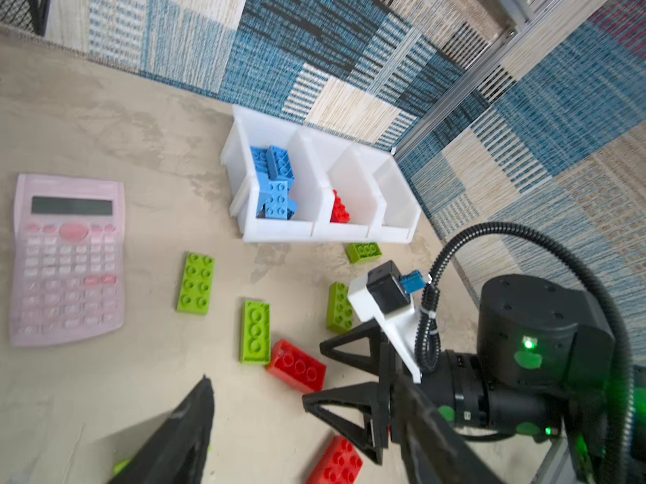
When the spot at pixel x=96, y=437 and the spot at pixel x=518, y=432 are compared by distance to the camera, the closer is the spot at pixel x=96, y=437.
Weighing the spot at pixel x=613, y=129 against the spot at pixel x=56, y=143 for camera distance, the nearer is the spot at pixel x=56, y=143.
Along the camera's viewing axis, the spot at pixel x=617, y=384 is 18.9cm out.
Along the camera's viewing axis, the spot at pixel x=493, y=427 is 23.7cm out.
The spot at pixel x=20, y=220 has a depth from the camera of 21.8cm.
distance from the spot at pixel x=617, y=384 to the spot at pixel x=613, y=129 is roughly 56.2cm
